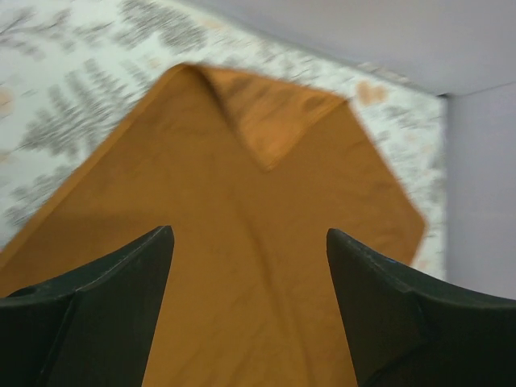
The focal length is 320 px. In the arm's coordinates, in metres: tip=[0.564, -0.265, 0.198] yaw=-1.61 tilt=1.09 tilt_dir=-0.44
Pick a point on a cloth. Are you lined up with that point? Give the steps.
Cloth: at (250, 193)
Spot straight below the gripper: (138, 227)
Gap right in the image ≈ 0.121 m
Gap up in the image ≈ 0.038 m
Image right, in the arm's axes = (cos(yaw), sin(yaw)) = (cos(-1.61), sin(-1.61)) = (-0.039, -0.999)
Image up, in the arm's axes = (-sin(yaw), cos(yaw)) = (0.999, -0.039)
Move = gap right * image right + gap up * image up = 0.121 * (-0.039, -0.999) + 0.038 * (0.999, -0.039) = (0.033, -0.122) m
Goal = tip + move = (0.564, -0.265) + (0.033, -0.122) = (0.597, -0.387) m
Distance to move = sqrt(0.033^2 + (-0.122)^2) = 0.126 m
Lined up (within 0.02 m)? 0.126 >= 0.02, so no
